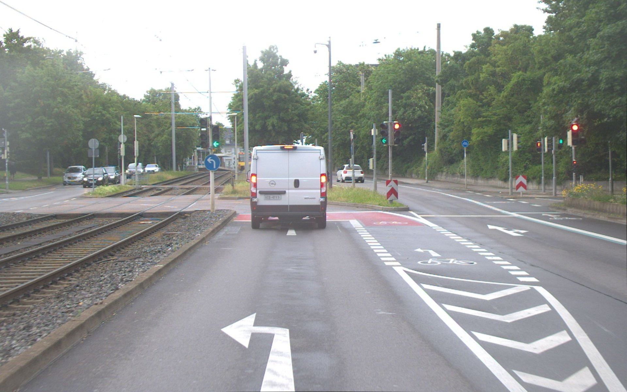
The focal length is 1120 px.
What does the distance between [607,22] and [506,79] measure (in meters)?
32.6

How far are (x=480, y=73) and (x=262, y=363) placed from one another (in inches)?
2726

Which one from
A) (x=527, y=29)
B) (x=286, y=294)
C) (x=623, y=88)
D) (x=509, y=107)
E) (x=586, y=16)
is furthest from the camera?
(x=527, y=29)

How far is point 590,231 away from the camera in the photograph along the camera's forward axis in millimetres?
28060

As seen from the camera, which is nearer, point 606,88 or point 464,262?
point 464,262

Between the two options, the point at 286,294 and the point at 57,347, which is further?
the point at 286,294

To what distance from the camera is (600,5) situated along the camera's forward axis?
43.8 metres

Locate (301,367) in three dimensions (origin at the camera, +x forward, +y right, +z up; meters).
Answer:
(8.76, -0.07, -1.37)

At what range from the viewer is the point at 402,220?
33.7m

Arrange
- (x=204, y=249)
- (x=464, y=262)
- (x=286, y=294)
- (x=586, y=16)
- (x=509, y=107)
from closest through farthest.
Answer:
(x=286, y=294)
(x=464, y=262)
(x=204, y=249)
(x=586, y=16)
(x=509, y=107)

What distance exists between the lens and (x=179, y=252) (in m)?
20.2

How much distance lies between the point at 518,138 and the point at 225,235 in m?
32.2

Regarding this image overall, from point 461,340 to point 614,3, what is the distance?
3012cm

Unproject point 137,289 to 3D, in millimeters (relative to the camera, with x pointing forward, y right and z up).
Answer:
(13526, -2096, -1170)

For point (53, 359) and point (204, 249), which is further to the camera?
point (204, 249)

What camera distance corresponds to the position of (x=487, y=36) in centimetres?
7574

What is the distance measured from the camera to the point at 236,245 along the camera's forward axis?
76.1ft

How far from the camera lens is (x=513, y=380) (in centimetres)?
840

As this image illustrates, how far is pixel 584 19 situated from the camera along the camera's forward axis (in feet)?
133

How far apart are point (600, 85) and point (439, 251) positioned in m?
19.9

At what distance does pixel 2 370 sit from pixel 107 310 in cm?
325

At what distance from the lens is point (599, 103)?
125ft

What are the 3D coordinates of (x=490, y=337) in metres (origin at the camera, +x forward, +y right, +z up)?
(10.51, 1.68, -1.36)
